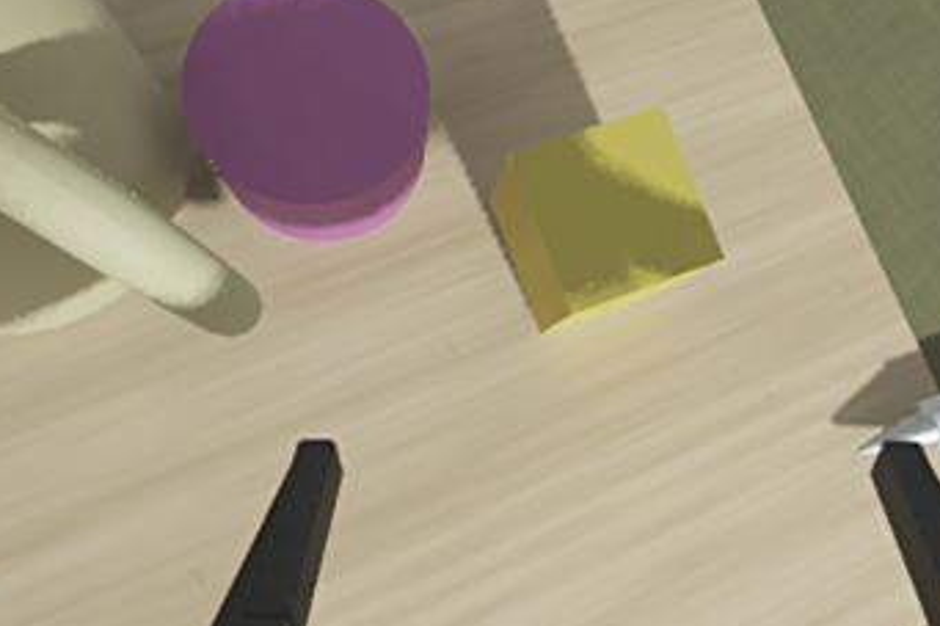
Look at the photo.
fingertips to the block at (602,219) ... 51 mm
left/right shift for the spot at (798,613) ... right: 50 mm
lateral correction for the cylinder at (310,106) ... left
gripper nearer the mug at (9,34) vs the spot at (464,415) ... the spot at (464,415)
